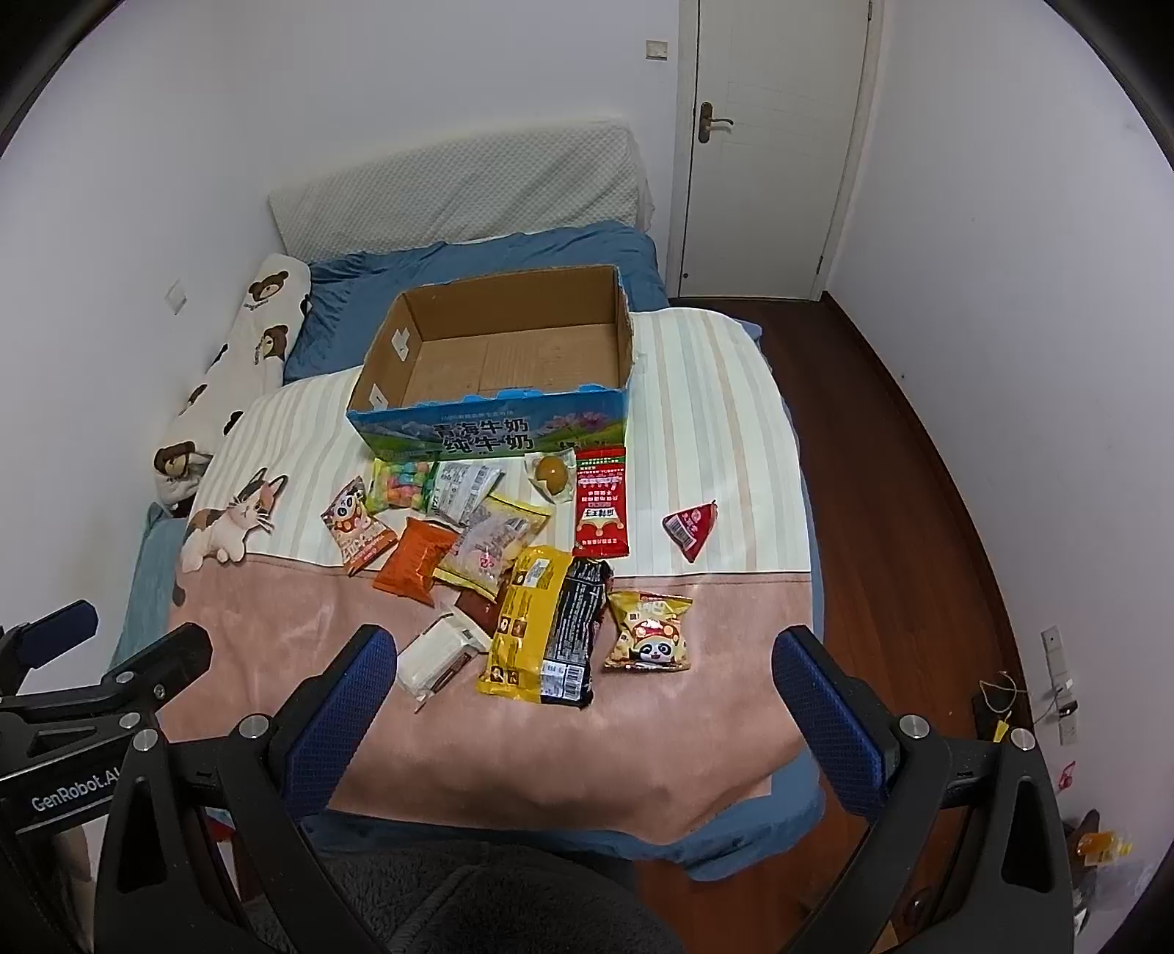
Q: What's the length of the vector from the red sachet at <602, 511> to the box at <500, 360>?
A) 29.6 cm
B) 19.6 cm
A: A
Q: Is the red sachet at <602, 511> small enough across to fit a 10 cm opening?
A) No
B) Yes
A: B
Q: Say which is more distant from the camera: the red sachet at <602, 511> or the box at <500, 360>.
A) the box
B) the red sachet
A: A
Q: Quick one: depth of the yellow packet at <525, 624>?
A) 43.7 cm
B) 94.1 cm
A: A
